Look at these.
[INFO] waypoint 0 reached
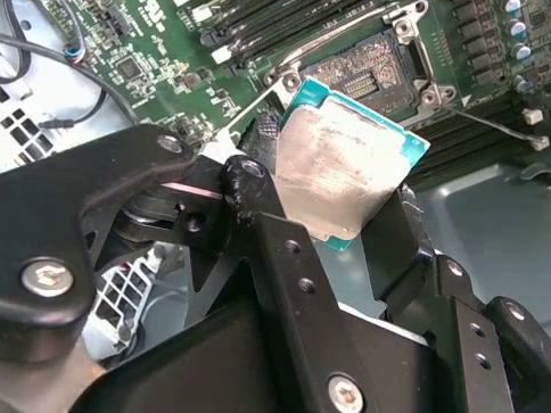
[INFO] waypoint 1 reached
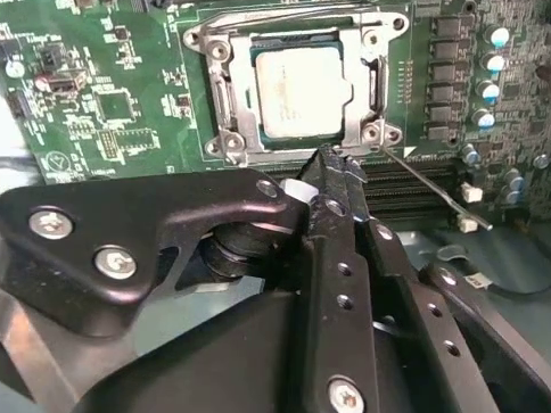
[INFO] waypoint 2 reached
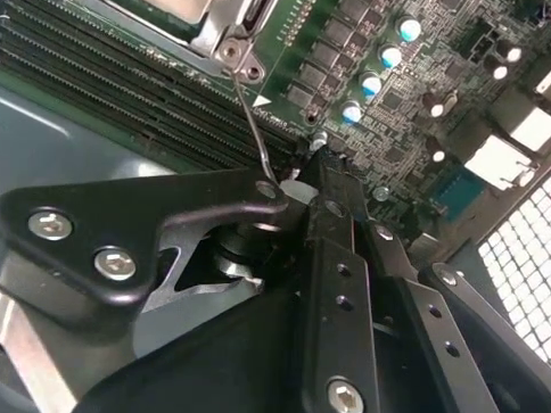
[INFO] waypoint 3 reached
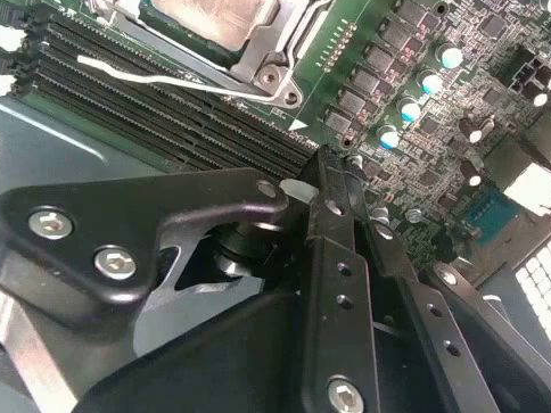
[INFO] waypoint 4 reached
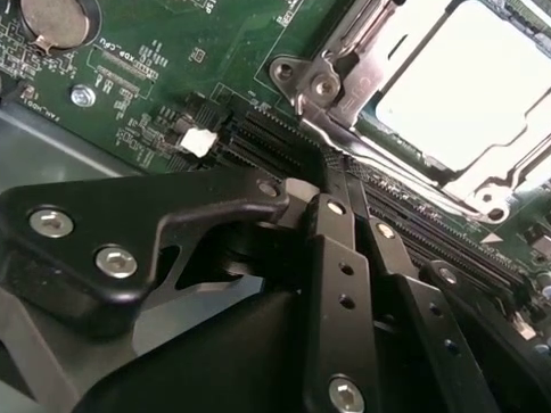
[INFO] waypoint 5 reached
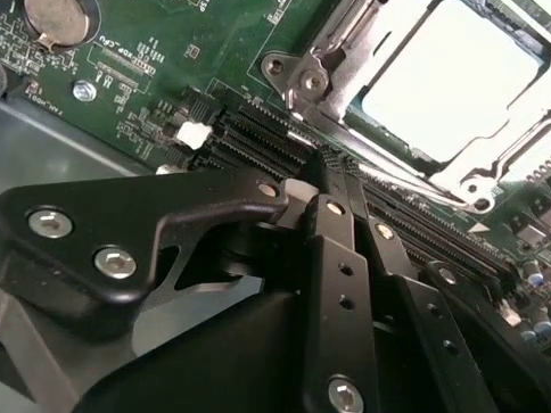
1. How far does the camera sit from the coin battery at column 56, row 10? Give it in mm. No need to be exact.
Estimated at 142 millimetres.
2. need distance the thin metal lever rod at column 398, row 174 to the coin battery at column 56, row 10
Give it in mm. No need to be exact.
Roughly 126 millimetres in a straight line.
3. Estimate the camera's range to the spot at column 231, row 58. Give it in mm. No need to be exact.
About 150 millimetres.
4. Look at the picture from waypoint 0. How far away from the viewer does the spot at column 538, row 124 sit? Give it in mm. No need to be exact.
264 millimetres.
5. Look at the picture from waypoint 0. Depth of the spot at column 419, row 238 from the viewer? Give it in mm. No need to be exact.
The depth is 128 millimetres.
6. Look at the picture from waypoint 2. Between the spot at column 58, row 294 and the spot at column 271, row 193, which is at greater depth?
The spot at column 271, row 193 lies farther out.
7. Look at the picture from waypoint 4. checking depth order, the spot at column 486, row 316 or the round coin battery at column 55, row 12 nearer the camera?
The spot at column 486, row 316, by the look of it.
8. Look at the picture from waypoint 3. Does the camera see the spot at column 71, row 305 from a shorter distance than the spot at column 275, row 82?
yes
